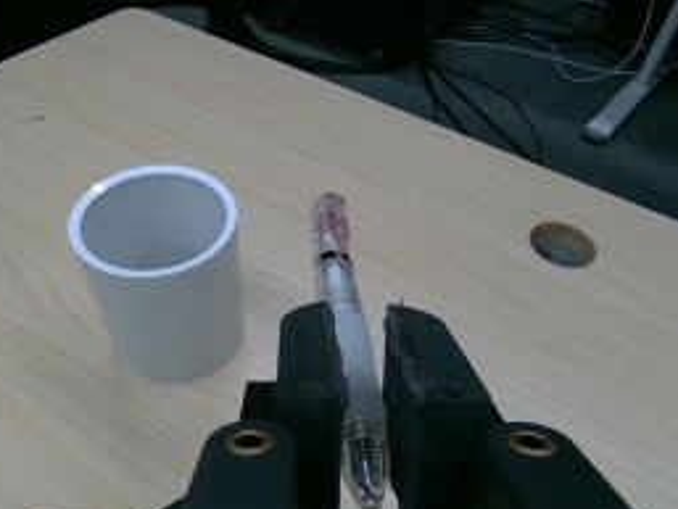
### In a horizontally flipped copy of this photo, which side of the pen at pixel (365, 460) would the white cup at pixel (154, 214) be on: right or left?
Right

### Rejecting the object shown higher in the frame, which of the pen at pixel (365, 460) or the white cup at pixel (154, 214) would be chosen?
The pen

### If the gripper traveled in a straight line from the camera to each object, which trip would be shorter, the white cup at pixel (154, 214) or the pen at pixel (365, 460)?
The pen

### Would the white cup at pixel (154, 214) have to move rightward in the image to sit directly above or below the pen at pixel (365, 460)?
Yes

